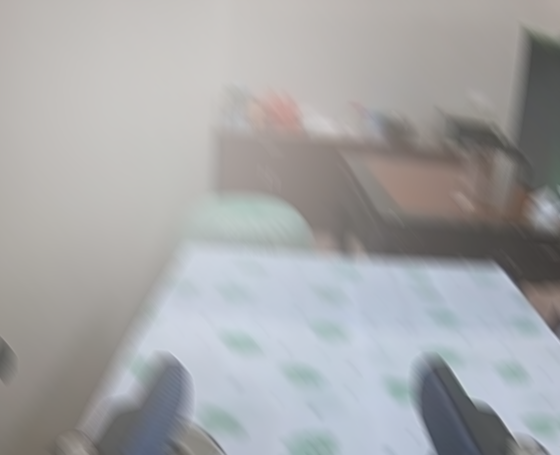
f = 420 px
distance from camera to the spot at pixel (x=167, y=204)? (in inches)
71.6
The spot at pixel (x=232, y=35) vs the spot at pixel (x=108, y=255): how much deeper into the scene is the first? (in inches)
75.4
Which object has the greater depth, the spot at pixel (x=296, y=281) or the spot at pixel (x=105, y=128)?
spot at pixel (x=105, y=128)
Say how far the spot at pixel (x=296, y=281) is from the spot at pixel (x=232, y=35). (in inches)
109.4
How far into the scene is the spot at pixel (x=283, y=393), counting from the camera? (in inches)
22.3
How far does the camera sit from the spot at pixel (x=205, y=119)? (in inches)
100.6
